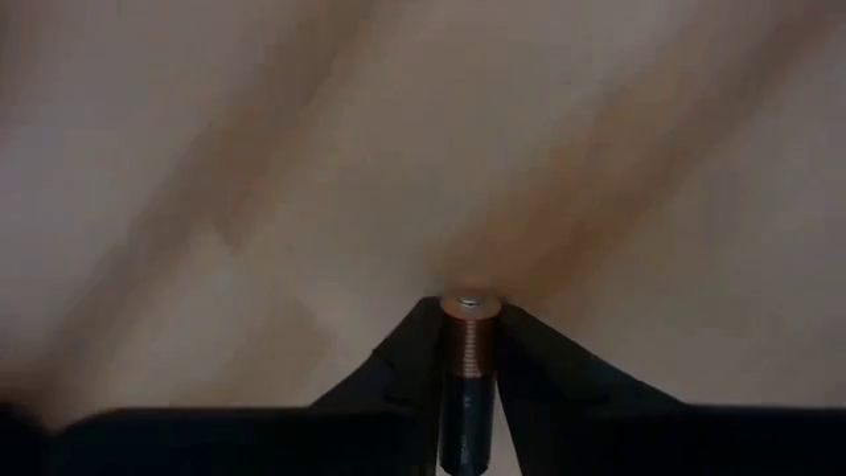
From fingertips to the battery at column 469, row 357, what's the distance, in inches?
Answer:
0.6 inches.
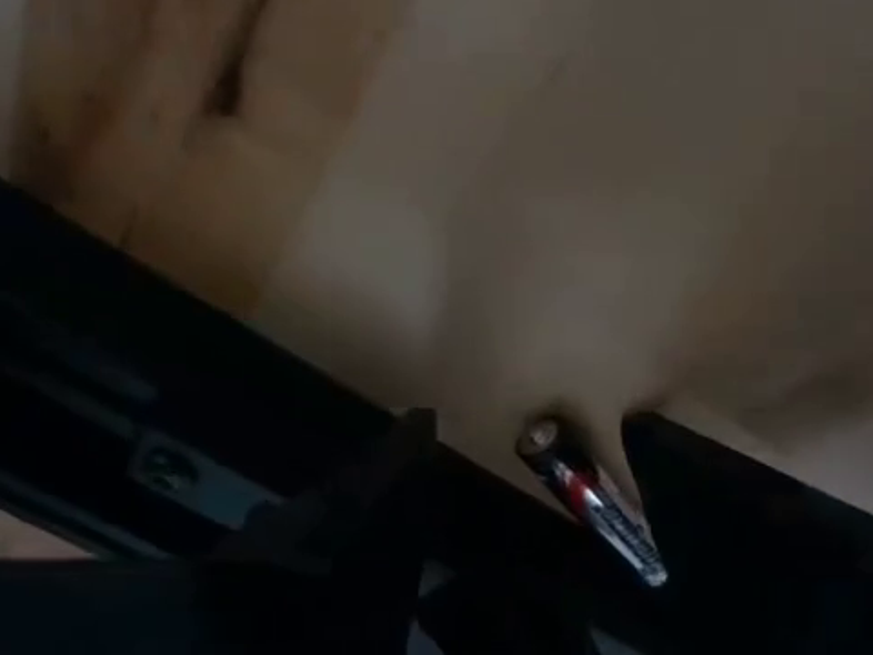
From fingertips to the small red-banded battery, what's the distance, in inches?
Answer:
0.8 inches.
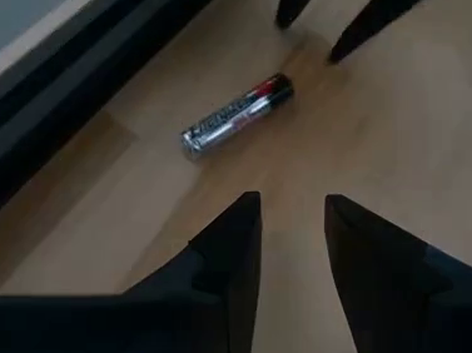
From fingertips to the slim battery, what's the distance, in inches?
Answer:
1.5 inches.
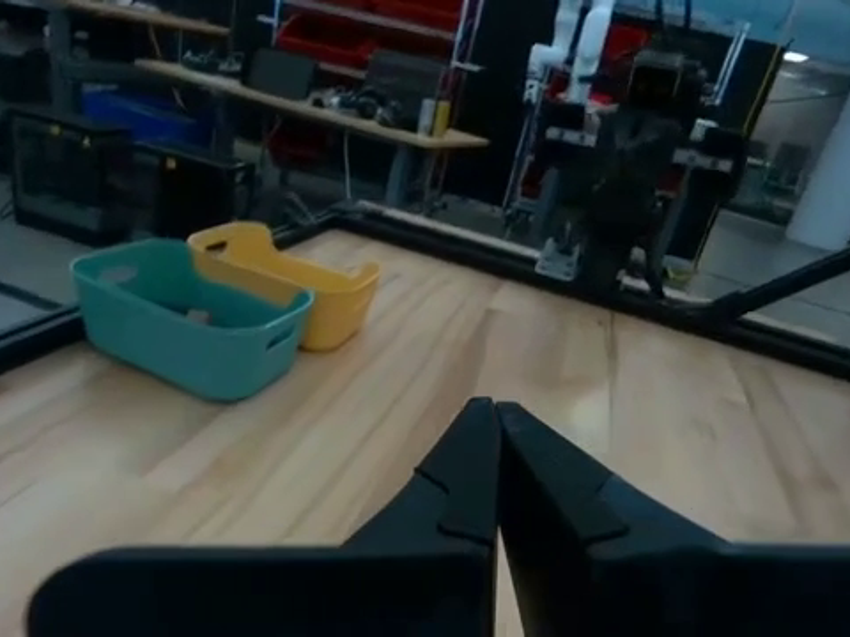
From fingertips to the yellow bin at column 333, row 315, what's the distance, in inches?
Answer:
14.4 inches.
